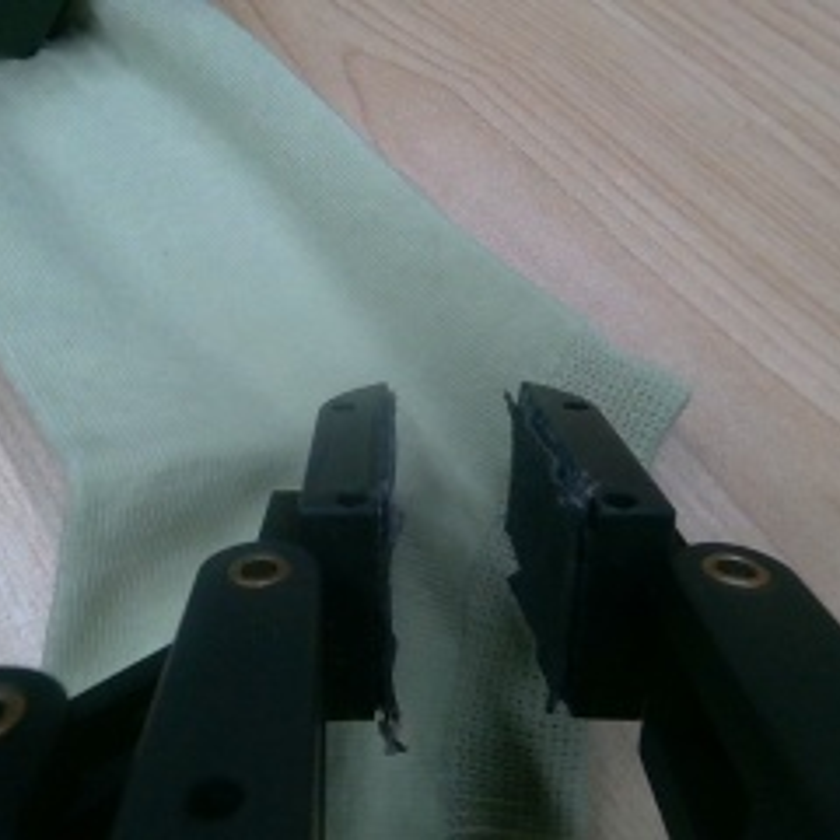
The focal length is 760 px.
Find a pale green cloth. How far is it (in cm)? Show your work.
Position in the image: (194, 257)
Edge pixels: (56, 588), (394, 173)
Apparent span = √((394 − 56)² + (588 − 173)²) = 535 px
True span ≈ 7.8 cm
Distance from the camera = focal length × true span ÷ apparent span = 760 × 7.8 ÷ 535 = 11.1 cm
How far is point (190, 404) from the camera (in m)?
0.10
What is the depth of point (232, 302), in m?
0.12
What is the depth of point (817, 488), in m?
0.12
